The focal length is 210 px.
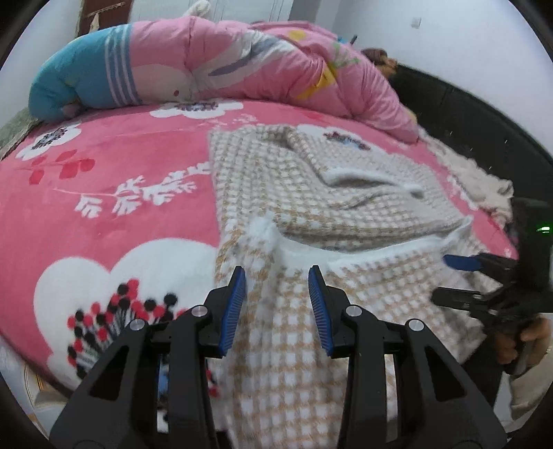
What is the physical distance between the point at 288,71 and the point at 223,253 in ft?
2.030

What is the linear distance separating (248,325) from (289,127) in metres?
0.278

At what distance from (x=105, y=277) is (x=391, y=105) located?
0.892 meters

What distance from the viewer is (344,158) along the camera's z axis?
0.286 meters

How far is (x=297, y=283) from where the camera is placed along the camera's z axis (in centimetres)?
14.9

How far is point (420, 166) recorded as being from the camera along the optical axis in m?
0.379

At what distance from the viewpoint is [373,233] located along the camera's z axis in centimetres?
19.2

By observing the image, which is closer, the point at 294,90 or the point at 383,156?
the point at 383,156

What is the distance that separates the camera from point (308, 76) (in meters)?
0.550

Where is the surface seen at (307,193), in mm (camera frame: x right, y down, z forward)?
(28, -27, 208)

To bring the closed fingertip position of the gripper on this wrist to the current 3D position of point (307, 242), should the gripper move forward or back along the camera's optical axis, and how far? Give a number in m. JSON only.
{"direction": "forward", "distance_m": 0.046}

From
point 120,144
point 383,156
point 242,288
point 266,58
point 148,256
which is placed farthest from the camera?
point 266,58

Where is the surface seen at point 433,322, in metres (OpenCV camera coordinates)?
(0.138, 0.091, 0.136)

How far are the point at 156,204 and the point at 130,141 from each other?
0.656ft

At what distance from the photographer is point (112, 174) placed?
0.701ft

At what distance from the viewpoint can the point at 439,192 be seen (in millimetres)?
331

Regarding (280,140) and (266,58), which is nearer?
(280,140)

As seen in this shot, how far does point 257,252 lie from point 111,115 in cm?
58.5

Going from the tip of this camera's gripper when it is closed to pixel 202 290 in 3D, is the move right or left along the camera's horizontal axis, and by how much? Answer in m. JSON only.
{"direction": "left", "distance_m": 0.056}

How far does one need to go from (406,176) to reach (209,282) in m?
0.350

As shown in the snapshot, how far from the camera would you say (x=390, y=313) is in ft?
0.479

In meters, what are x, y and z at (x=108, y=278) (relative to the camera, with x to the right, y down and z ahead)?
(-0.134, 0.046, 0.123)

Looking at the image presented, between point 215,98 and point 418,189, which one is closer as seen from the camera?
point 418,189

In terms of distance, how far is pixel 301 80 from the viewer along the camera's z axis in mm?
564

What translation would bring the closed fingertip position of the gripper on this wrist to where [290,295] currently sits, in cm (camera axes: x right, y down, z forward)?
(0.9, 1.7, 1.0)

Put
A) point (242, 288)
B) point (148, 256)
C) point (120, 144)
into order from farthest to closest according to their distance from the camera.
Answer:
point (120, 144) → point (148, 256) → point (242, 288)

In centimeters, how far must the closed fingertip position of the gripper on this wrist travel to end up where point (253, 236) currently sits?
3.6
